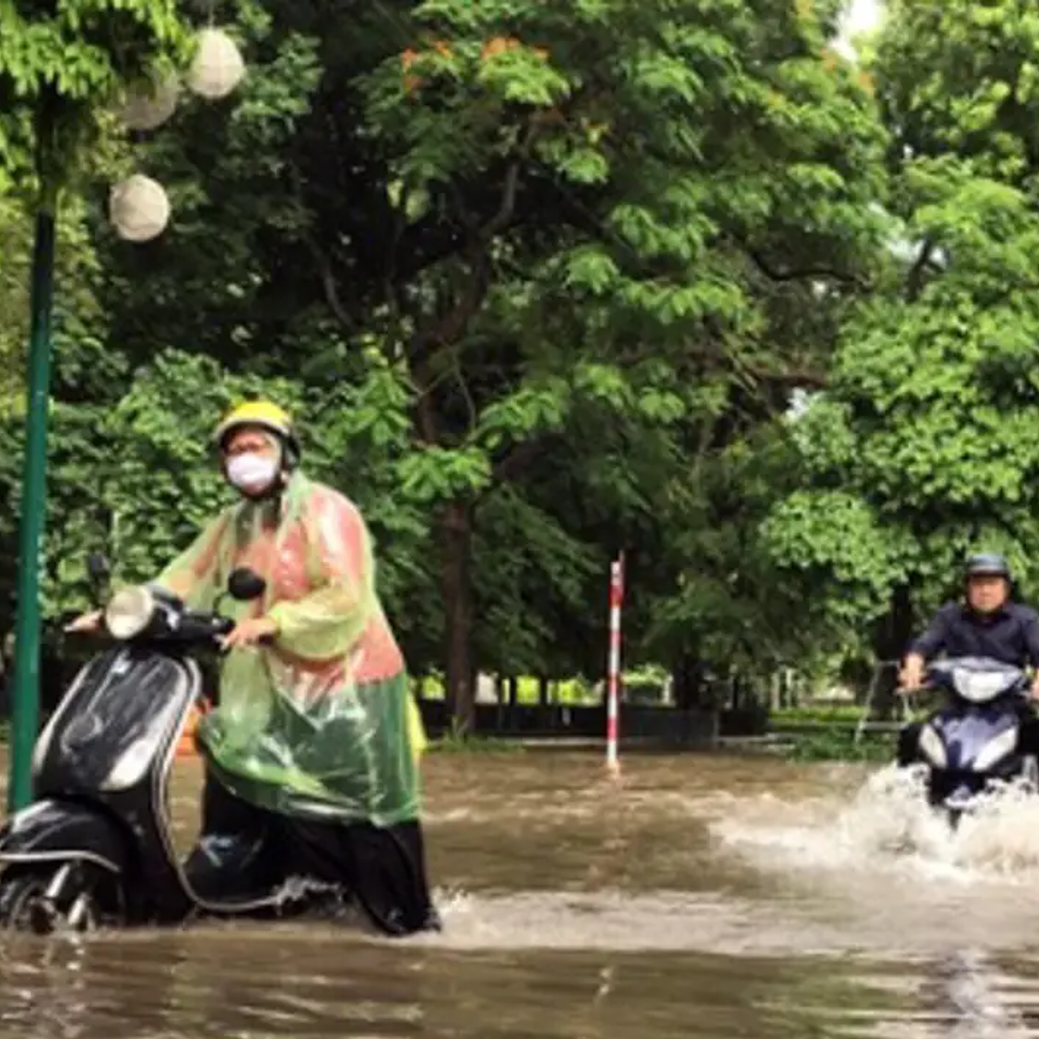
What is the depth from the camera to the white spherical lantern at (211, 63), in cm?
1056.2
